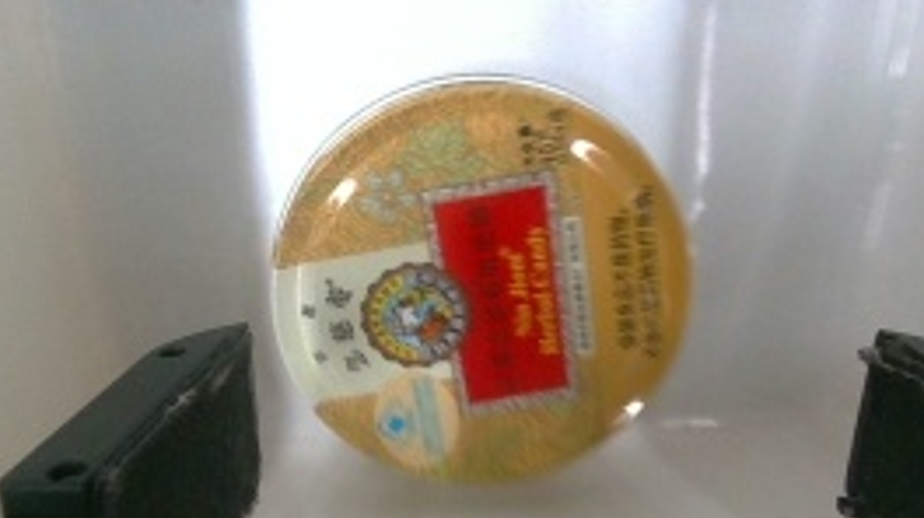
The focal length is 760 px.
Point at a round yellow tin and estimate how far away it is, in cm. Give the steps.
Position in the image: (481, 257)
Edges: (274, 280), (687, 280)
Size in pixels = 687 - 274 = 413 px
Actual size: about 6.8 cm
Depth = focal length * actual size / size in pixels = 760 * 6.8 / 413 = 12.5 cm
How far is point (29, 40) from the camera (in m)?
0.13
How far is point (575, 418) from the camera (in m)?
0.14
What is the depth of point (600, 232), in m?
0.12
